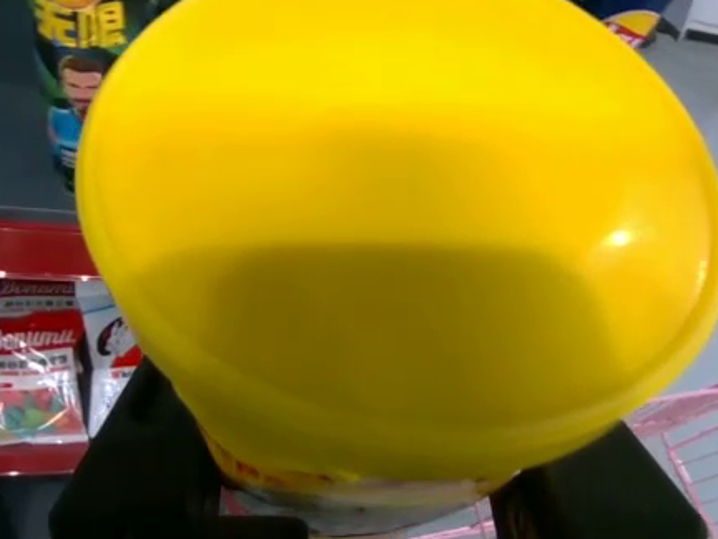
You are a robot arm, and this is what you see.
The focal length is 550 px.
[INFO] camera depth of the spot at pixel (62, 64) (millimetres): 279
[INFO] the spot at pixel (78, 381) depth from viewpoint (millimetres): 664
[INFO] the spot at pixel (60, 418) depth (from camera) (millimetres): 641
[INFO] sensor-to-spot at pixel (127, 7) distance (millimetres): 272
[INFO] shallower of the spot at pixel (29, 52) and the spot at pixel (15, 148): spot at pixel (15, 148)
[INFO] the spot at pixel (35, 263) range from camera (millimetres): 349
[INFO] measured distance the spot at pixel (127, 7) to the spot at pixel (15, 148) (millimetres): 169
